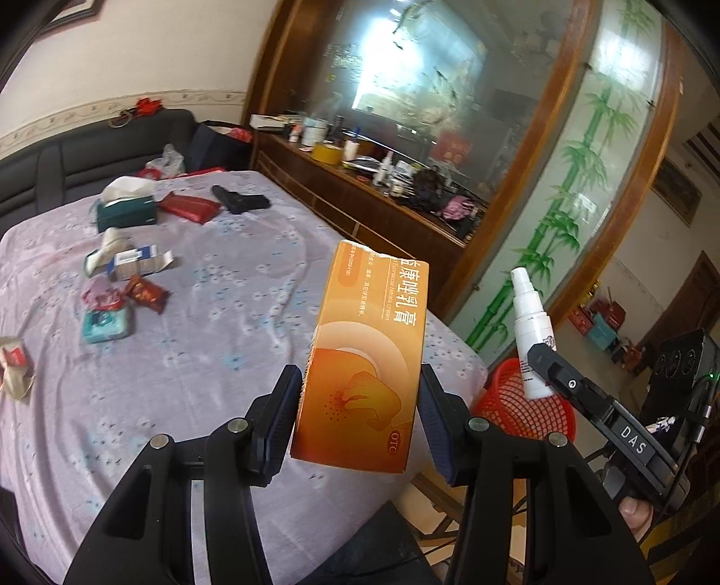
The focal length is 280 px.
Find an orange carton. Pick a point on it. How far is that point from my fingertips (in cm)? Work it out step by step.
Where the fingertips would meet: at (357, 371), depth ~ 13.1 cm
Orange carton: at (365, 360), depth ~ 10.2 cm
Ahead = object depth - fingertip depth = 10.2 - 13.1 = -2.9 cm
Right of the fingertips ~ 0.3 cm
Down from the fingertips ~ -1.2 cm
Total distance = sqrt(ahead**2 + right**2 + down**2) = sqrt((-2.9)**2 + 0.3**2 + (-1.2)**2) = 3.2 cm
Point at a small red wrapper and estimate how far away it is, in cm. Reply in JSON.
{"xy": [147, 293], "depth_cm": 31.0}
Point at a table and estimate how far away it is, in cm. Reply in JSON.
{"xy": [252, 342], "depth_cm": 34.7}
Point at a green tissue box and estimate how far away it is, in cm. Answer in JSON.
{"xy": [127, 212], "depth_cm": 38.9}
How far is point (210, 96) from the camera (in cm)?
118.6
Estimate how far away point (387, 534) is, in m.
0.323
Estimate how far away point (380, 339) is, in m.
0.106
